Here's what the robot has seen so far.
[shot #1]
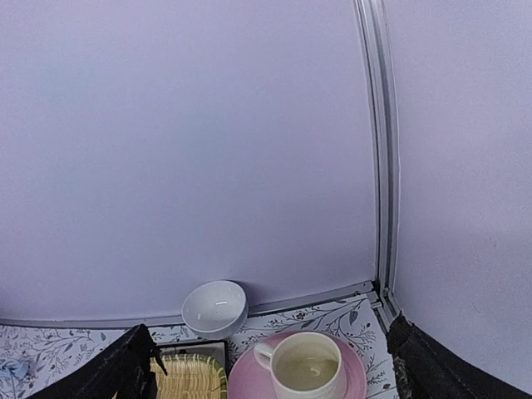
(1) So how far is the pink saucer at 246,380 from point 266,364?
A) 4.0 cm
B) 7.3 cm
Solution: A) 4.0 cm
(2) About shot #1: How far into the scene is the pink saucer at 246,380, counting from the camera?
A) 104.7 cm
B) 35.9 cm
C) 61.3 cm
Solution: B) 35.9 cm
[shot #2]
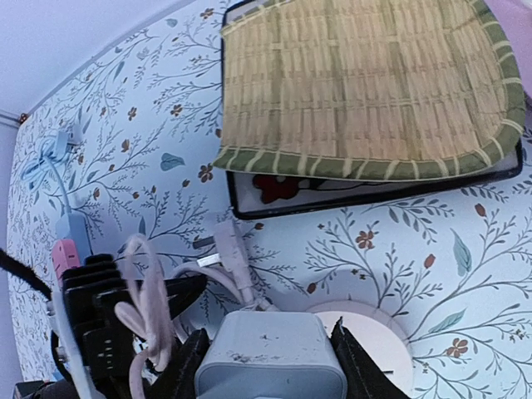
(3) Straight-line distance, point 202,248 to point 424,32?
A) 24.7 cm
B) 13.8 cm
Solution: A) 24.7 cm
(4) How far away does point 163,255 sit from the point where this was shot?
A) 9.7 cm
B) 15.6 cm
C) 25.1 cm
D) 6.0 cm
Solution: C) 25.1 cm
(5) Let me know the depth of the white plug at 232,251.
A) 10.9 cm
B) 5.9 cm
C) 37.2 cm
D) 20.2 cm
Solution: D) 20.2 cm
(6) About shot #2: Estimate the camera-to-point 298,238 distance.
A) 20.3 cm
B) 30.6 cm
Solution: A) 20.3 cm
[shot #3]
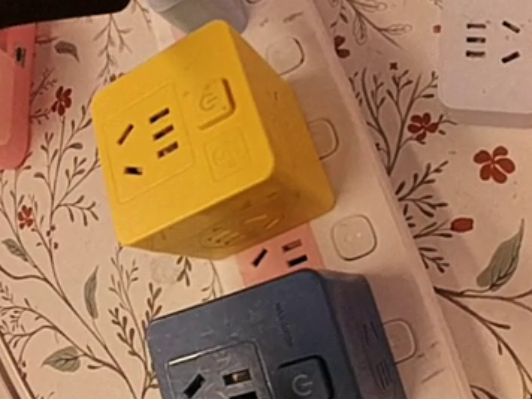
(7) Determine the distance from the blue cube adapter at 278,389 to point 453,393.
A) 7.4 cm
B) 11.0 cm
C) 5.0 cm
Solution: A) 7.4 cm
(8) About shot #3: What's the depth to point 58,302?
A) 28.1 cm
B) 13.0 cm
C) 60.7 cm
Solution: A) 28.1 cm
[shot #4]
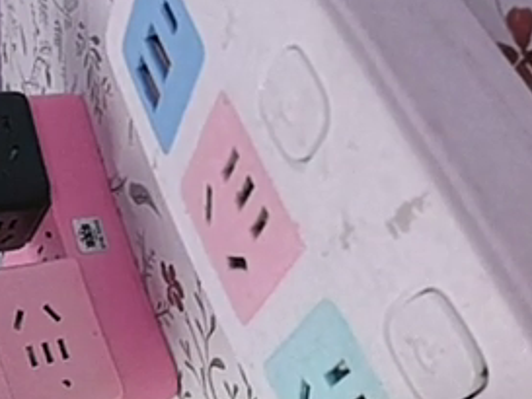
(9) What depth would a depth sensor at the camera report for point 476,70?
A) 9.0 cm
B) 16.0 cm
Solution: A) 9.0 cm
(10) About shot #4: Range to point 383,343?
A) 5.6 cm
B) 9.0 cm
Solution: B) 9.0 cm
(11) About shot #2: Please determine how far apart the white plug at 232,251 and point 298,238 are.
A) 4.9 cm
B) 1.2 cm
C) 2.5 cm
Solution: A) 4.9 cm
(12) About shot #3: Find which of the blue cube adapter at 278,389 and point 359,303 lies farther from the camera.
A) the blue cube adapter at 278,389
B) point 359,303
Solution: B) point 359,303
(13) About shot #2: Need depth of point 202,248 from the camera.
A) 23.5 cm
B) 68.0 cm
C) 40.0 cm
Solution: A) 23.5 cm
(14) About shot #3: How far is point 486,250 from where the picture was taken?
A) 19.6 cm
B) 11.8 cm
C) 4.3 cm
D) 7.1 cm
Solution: A) 19.6 cm
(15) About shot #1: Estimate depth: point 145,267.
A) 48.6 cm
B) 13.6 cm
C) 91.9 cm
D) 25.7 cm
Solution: A) 48.6 cm
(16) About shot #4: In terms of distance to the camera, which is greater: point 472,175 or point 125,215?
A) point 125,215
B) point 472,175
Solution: A) point 125,215
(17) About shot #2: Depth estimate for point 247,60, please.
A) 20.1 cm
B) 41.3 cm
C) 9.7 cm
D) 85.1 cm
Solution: A) 20.1 cm
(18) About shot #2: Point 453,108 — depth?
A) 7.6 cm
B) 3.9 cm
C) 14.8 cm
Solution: C) 14.8 cm
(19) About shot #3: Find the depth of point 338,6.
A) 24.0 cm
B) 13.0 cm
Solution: A) 24.0 cm
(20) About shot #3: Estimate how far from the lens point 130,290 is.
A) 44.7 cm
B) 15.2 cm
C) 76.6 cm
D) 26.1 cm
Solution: D) 26.1 cm
